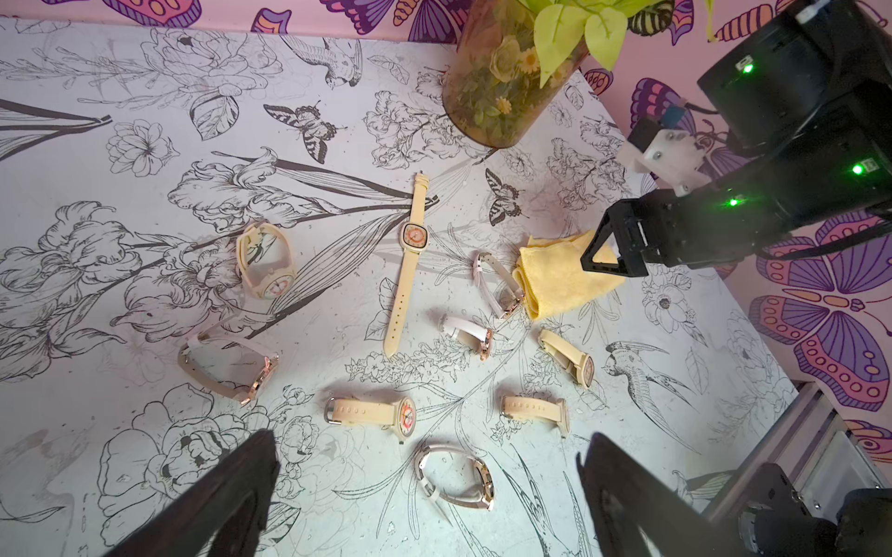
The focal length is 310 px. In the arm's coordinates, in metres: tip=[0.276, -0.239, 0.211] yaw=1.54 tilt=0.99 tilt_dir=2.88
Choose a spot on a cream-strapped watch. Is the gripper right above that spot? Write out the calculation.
Cream-strapped watch: at (413, 233)
Going straight down, the gripper lands at: (352, 449)
Error right in the image ≈ 0.045 m
Error up in the image ≈ 0.206 m
Image right, in the arm's axes = (cos(yaw), sin(yaw)) = (cos(1.54), sin(1.54)) = (0.031, 1.000)
Image up, in the arm's axes = (-sin(yaw), cos(yaw)) = (-1.000, 0.031)
Move = error right · image right + error up · image up = 0.045 · (0.031, 1.000) + 0.206 · (-1.000, 0.031) = (-0.205, 0.051) m
New position = tip + move = (0.276, -0.239) + (-0.205, 0.051) = (0.071, -0.188) m
Distance to move = √((-0.205)² + 0.051²) = 0.211 m
Lined up (within 0.02 m)? 0.211 ≥ 0.02, so no
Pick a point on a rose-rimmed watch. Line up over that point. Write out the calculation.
Rose-rimmed watch: at (466, 331)
Going straight down, the gripper lands at: (352, 449)
Error right in the image ≈ 0.093 m
Error up in the image ≈ 0.095 m
Image right, in the arm's axes = (cos(yaw), sin(yaw)) = (cos(1.54), sin(1.54)) = (0.031, 1.000)
Image up, in the arm's axes = (-sin(yaw), cos(yaw)) = (-1.000, 0.031)
Move = error right · image right + error up · image up = 0.093 · (0.031, 1.000) + 0.095 · (-1.000, 0.031) = (-0.092, 0.096) m
New position = tip + move = (0.276, -0.239) + (-0.092, 0.096) = (0.184, -0.143) m
Distance to move = √((-0.092)² + 0.096²) = 0.133 m
Already lined up (within 0.02 m)? 0.133 ≥ 0.02, so no
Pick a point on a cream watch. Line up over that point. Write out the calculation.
Cream watch: at (521, 409)
Going straight down, the gripper lands at: (352, 449)
Error right in the image ≈ 0.149 m
Error up in the image ≈ 0.031 m
Image right, in the arm's axes = (cos(yaw), sin(yaw)) = (cos(1.54), sin(1.54)) = (0.031, 1.000)
Image up, in the arm's axes = (-sin(yaw), cos(yaw)) = (-1.000, 0.031)
Move = error right · image right + error up · image up = 0.149 · (0.031, 1.000) + 0.031 · (-1.000, 0.031) = (-0.026, 0.150) m
New position = tip + move = (0.276, -0.239) + (-0.026, 0.150) = (0.250, -0.089) m
Distance to move = √((-0.026)² + 0.150²) = 0.152 m
Already lined up (within 0.02 m)? 0.152 ≥ 0.02, so no
